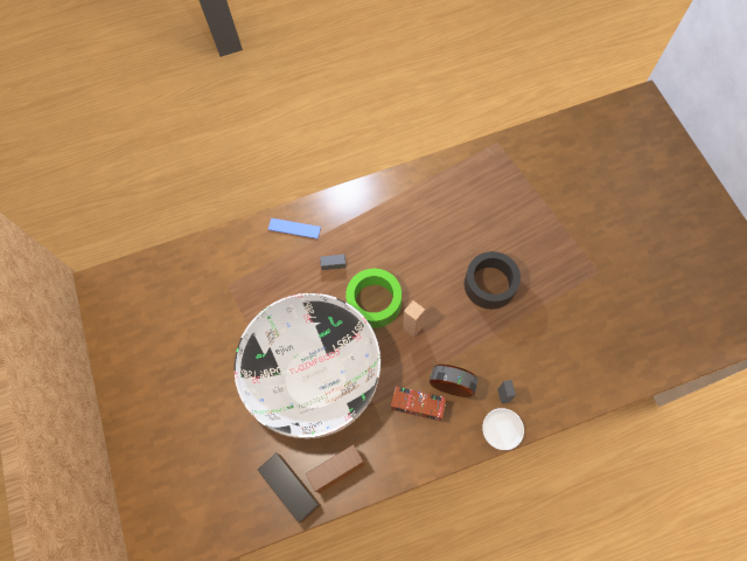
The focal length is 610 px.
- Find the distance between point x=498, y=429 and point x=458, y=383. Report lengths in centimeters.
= 13
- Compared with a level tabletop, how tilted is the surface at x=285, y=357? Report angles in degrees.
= 36
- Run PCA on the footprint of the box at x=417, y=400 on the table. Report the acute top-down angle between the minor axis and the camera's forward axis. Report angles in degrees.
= 13
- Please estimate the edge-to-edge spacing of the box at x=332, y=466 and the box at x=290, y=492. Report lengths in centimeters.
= 1
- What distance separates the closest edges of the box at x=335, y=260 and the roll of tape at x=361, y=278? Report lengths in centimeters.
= 4
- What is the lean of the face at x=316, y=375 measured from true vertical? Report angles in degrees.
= 90
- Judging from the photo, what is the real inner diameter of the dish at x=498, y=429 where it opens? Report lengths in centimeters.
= 7
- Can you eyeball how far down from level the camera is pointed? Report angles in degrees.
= 68
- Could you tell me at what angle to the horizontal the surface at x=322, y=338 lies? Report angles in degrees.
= 37
